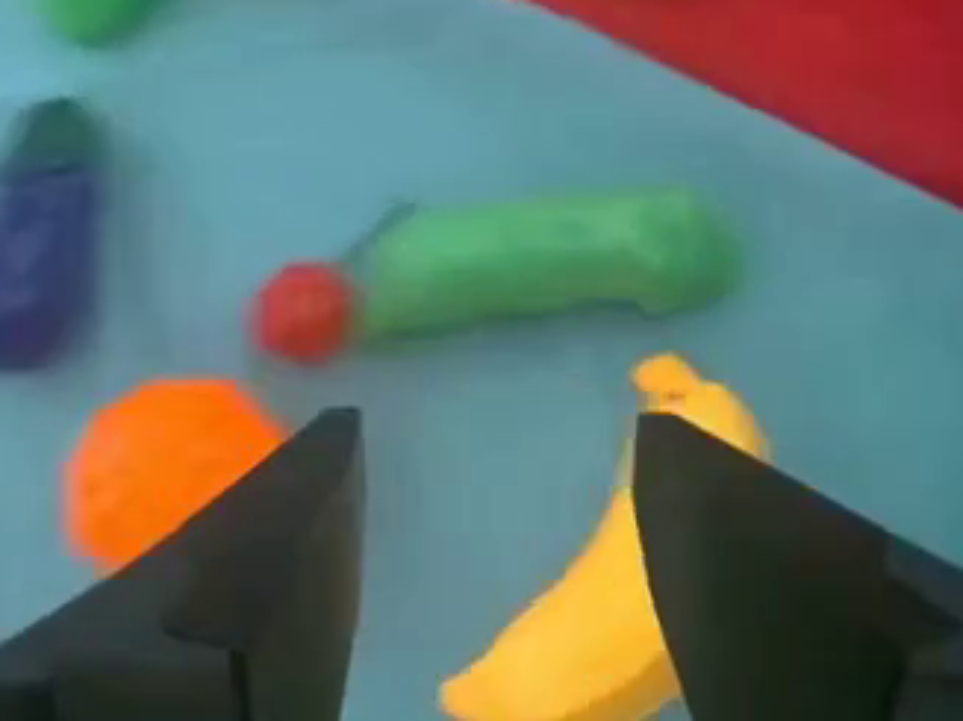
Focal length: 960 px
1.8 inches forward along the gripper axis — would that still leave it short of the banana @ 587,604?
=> yes
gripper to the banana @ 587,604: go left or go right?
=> right
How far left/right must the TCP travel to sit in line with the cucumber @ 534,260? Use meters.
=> right by 0.014 meters
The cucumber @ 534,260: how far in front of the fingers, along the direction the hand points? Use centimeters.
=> approximately 11.4 centimeters
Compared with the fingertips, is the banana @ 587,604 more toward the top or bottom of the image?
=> bottom
